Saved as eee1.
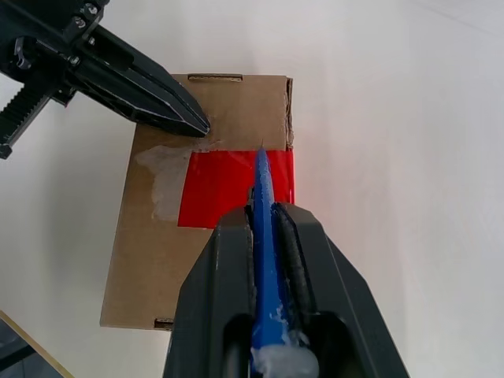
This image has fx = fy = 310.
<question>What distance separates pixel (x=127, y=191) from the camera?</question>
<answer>Around 17.0 cm.</answer>
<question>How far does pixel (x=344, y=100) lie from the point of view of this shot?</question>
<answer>Estimated at 25.3 cm.</answer>
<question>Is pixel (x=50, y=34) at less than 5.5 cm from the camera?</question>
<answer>No</answer>
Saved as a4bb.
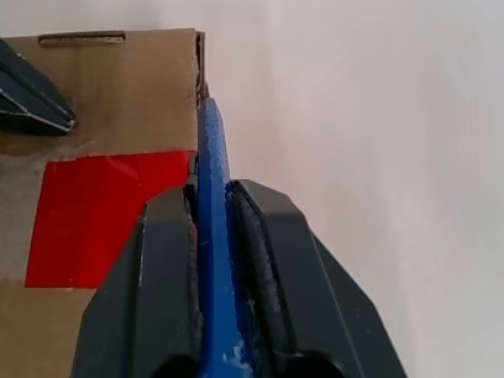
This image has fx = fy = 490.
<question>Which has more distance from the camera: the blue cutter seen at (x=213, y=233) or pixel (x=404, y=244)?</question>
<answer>Pixel (x=404, y=244) is further.</answer>
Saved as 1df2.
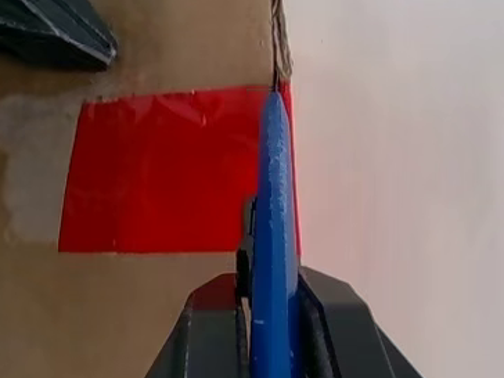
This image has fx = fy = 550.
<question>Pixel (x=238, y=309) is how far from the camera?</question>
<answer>About 7.5 cm.</answer>
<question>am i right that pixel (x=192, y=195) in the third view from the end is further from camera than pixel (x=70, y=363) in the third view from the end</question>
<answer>No</answer>
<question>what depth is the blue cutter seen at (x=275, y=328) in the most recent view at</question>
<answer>I'd estimate 7.0 cm.</answer>
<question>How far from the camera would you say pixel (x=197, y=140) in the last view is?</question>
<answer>I'd say 14.6 cm.</answer>
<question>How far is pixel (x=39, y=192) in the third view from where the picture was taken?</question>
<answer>Looks like 14.2 cm.</answer>
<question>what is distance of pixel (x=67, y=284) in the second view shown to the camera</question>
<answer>Its depth is about 15.0 cm.</answer>
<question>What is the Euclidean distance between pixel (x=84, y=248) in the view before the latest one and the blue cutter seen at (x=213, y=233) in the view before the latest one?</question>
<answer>I'd say 9.3 cm.</answer>
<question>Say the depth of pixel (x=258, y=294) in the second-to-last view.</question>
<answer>It's 6.7 cm away.</answer>
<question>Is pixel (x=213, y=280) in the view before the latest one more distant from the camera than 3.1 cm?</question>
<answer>Yes</answer>
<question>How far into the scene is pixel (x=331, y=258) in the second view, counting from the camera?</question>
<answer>Roughly 7.2 cm from the viewpoint.</answer>
